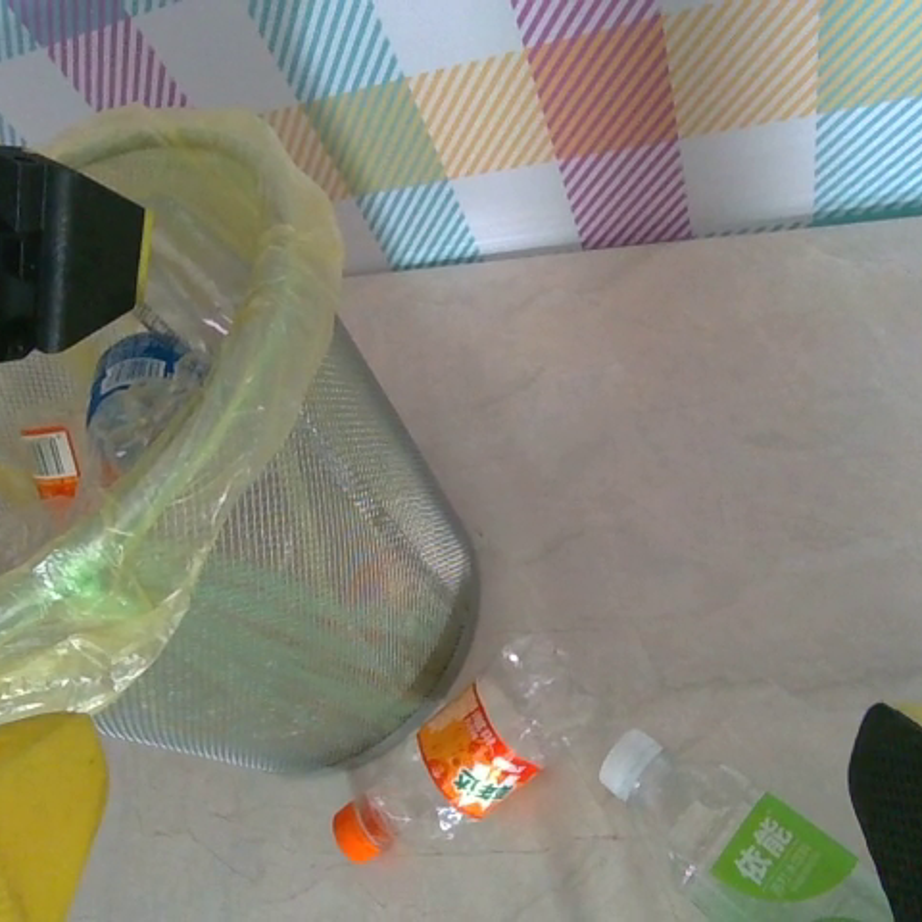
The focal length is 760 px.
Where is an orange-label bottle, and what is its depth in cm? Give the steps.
Location: (471, 753)
Edge pixels: (440, 713), (503, 798)
Apparent size = sqrt((503 - 440)^2 + (798 - 713)^2) = 106 px
Physical size ≈ 5.2 cm
Depth = focal length * physical size / apparent size = 760 * 5.2 / 106 = 37.3 cm
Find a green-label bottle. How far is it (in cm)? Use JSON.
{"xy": [755, 849], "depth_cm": 30.9}
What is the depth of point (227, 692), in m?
0.313
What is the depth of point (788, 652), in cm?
39.8
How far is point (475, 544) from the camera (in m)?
0.498
